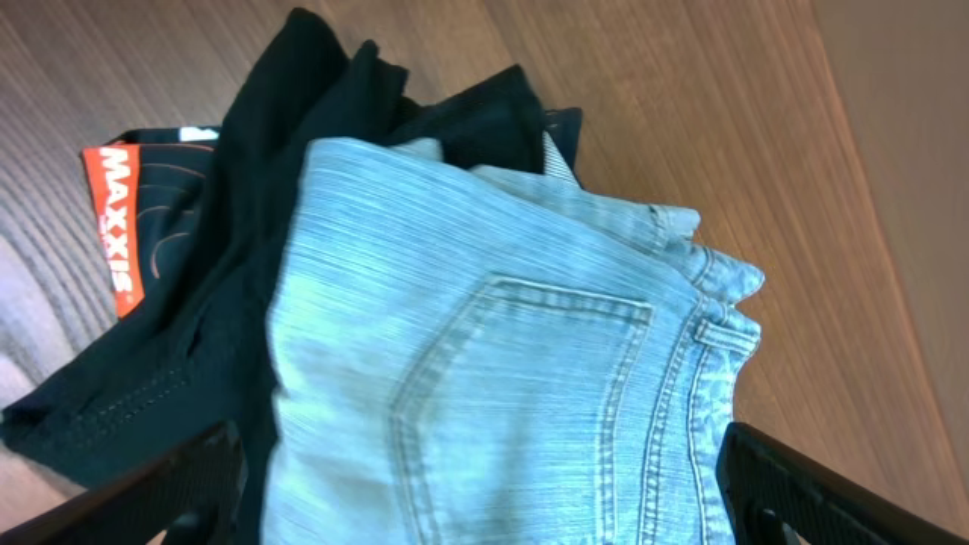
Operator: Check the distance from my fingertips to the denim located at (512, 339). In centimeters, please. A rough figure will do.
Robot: 12
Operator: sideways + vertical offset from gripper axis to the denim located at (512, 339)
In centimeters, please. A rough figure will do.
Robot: right: 1 / down: 5
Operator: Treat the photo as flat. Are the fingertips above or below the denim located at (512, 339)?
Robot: below
